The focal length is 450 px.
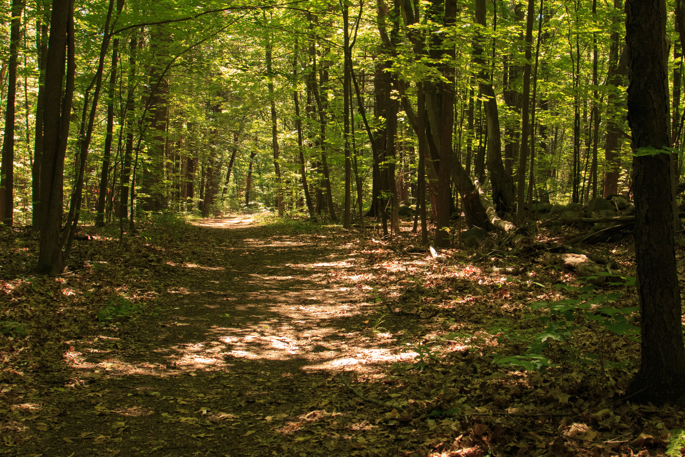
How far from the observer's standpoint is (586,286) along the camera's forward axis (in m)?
3.54

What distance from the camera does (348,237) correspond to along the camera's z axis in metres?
15.6

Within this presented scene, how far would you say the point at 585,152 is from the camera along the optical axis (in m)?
18.9

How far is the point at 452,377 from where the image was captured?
14.4ft

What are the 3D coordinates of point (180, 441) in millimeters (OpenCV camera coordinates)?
(-1260, 1660, 3503)

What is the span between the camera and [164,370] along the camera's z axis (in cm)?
494

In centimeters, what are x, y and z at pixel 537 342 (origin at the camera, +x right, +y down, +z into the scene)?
(152, 89, 346)

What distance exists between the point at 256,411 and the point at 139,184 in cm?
1478

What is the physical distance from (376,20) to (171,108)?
13225 mm

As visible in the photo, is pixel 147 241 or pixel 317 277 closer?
pixel 317 277

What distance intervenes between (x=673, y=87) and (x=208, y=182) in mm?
27537

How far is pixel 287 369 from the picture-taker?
502 cm

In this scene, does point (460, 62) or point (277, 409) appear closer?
point (277, 409)

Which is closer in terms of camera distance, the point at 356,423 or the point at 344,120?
the point at 356,423

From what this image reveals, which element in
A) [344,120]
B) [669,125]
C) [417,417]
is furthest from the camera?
[344,120]

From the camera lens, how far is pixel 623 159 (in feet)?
46.0

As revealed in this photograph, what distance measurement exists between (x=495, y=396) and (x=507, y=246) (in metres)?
7.04

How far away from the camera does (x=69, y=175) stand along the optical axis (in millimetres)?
13125

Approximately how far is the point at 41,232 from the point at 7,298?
1.55 m

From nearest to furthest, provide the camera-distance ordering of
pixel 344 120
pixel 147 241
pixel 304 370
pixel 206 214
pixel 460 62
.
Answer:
1. pixel 304 370
2. pixel 460 62
3. pixel 147 241
4. pixel 344 120
5. pixel 206 214

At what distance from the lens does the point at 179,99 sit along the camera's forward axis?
19162 millimetres

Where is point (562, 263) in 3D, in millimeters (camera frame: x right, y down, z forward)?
(4151, 670, 8396)

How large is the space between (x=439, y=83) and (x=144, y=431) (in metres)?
9.67
